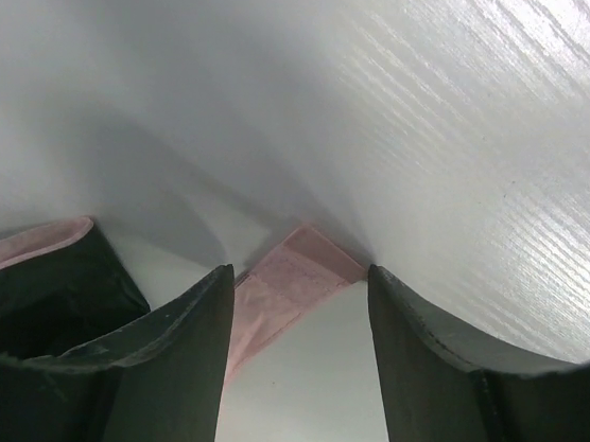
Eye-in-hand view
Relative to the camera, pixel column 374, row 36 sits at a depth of 12 cm.
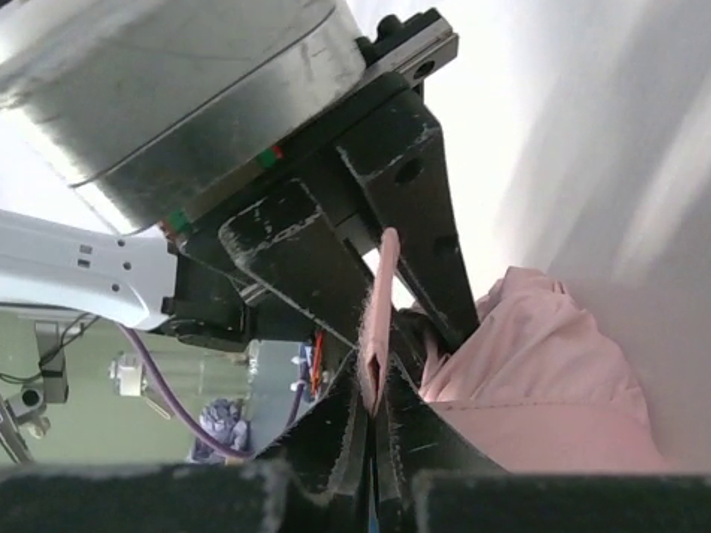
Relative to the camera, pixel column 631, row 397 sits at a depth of 17 cm.
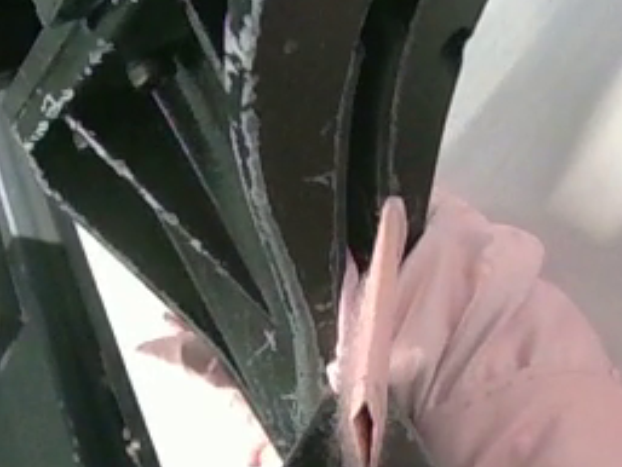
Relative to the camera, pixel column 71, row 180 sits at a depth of 17 cm.
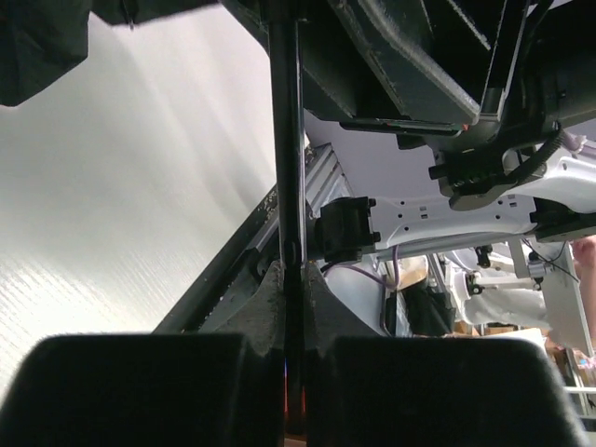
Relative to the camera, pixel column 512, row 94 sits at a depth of 21 cm.
